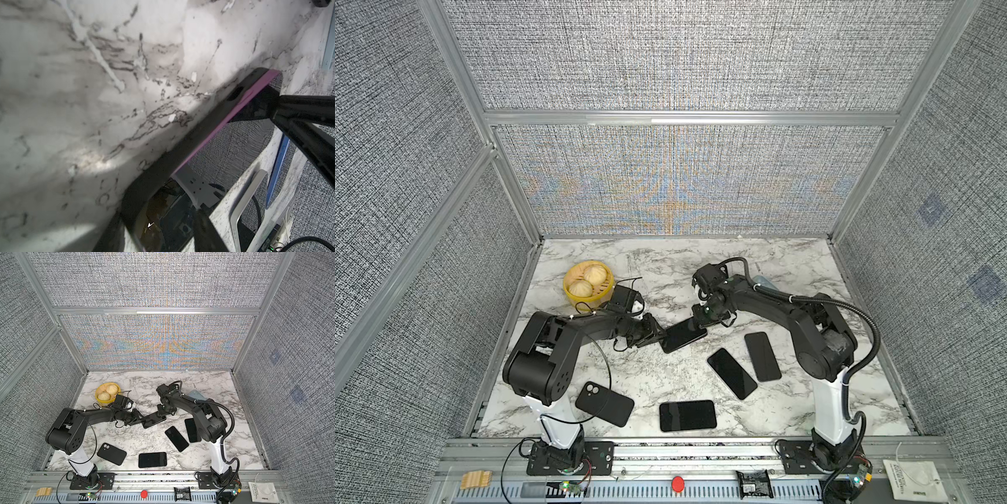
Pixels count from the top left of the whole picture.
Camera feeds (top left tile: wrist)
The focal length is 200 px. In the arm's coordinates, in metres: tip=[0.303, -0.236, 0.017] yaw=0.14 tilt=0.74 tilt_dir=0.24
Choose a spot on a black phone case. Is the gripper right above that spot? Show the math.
Black phone case: at (200, 132)
Going straight down, the gripper lands at: (152, 220)
Gap right in the picture ≈ 0.043 m
Gap up in the picture ≈ 0.027 m
Picture right, in the arm's axes = (cos(yaw), sin(yaw)) = (cos(0.14), sin(0.14)) = (0.990, 0.140)
Picture up, in the arm's axes = (-sin(yaw), cos(yaw)) = (-0.140, 0.990)
Move = gap right × picture right + gap up × picture up = 0.043 × (0.990, 0.140) + 0.027 × (-0.140, 0.990) = (0.039, 0.033) m
Goal = tip + move = (0.303, -0.236) + (0.039, 0.033) = (0.342, -0.203) m
Distance to move = √(0.039² + 0.033²) = 0.051 m
Lined up (within 0.02 m)? 0.051 ≥ 0.02, so no
